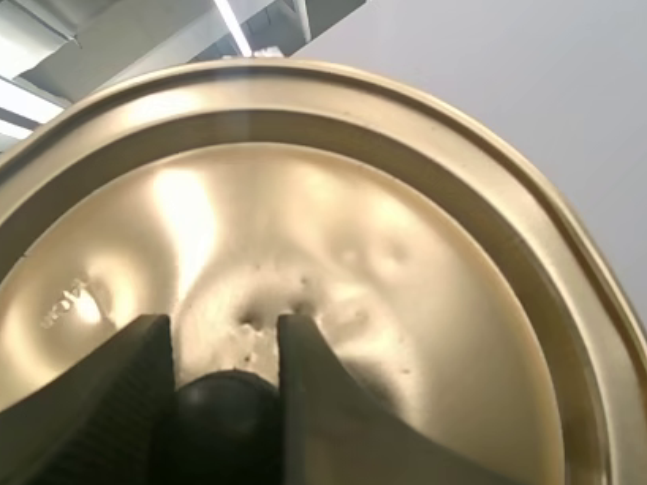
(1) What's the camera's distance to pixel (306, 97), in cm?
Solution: I'd estimate 13.7 centimeters.
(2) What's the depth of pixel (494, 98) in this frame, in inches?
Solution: Somewhere near 17.5 inches.
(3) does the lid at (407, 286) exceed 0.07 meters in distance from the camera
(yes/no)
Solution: Yes
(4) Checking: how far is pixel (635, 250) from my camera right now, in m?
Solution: 0.407 meters from the camera.
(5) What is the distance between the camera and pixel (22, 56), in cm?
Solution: Maybe 218.7 centimeters.
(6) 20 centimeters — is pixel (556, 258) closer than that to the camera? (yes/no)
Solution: Yes
